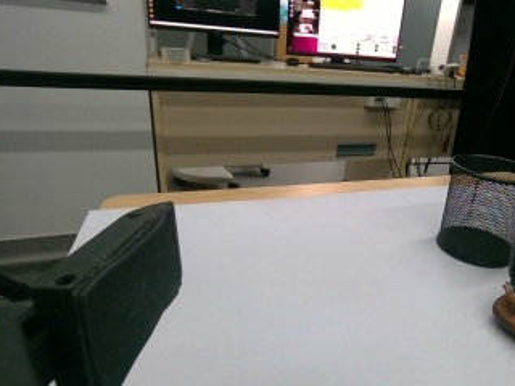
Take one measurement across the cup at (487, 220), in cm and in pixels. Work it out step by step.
Physical span ≈ 12.4 cm
Edges: (479, 266), (499, 158)
Span in the image = √((499 - 479)² + (266 - 158)²) = 110 px
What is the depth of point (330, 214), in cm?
45.5
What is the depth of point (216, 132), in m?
1.468
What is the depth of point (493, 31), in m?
1.362
